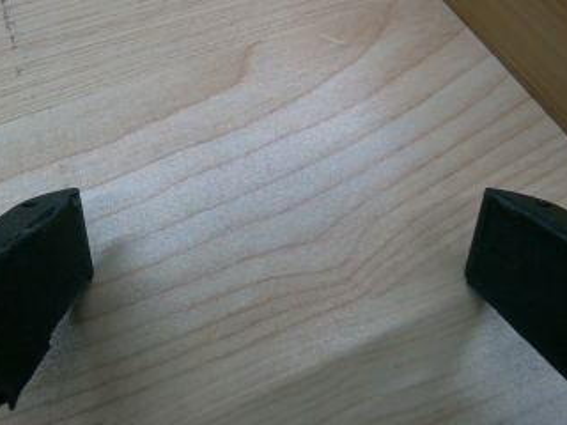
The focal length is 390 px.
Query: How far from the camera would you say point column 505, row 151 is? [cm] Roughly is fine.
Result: Close to 13 centimetres.
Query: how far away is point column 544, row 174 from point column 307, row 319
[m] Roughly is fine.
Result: They're about 0.09 metres apart.
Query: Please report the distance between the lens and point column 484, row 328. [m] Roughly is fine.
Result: Around 0.10 metres.
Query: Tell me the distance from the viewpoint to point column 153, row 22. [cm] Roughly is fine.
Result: Looks like 14 centimetres.
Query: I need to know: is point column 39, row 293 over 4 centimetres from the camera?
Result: yes
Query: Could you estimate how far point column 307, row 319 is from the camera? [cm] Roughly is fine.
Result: Estimated at 11 centimetres.
